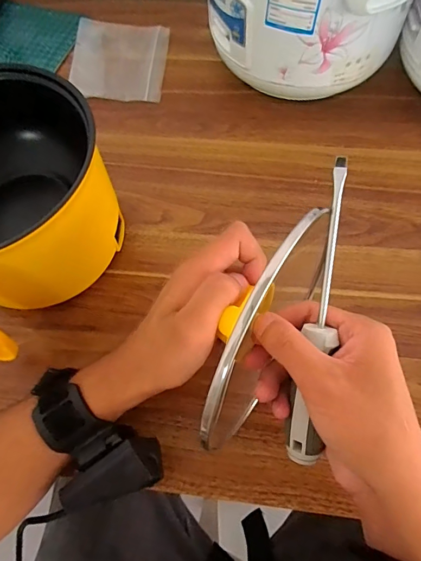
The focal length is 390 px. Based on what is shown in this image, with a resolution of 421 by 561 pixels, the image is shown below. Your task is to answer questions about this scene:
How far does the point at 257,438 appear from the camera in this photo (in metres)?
0.31

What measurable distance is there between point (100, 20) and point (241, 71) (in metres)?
0.23

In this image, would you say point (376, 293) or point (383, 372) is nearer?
point (383, 372)

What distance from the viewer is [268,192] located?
40.0cm

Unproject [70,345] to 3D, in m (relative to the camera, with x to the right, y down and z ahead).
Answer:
(-0.124, 0.058, 0.349)

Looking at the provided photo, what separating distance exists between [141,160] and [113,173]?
34mm

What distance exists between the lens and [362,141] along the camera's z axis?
42.3 cm

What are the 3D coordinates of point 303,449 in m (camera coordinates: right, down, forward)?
(0.057, 0.103, 0.241)

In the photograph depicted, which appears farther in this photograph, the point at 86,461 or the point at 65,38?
the point at 65,38

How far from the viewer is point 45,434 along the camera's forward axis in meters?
0.25

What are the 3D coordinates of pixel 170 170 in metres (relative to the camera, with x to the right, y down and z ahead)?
(-0.042, -0.117, 0.420)

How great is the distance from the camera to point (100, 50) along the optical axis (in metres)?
0.49

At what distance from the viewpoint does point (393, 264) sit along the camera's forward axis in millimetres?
362

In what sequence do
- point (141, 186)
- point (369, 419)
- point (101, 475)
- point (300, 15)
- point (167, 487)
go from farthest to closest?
point (141, 186) → point (300, 15) → point (167, 487) → point (101, 475) → point (369, 419)

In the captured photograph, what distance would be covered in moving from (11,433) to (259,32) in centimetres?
39.4

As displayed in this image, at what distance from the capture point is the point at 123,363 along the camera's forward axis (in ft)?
0.83

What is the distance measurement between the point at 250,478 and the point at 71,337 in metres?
0.19

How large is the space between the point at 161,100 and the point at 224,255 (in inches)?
11.71

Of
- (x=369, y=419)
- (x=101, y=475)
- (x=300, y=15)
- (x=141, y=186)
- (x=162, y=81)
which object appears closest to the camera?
(x=369, y=419)

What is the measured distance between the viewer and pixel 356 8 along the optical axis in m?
0.33

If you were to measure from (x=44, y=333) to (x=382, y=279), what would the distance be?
0.31 m

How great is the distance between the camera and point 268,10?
0.35 meters

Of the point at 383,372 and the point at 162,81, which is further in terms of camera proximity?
the point at 162,81
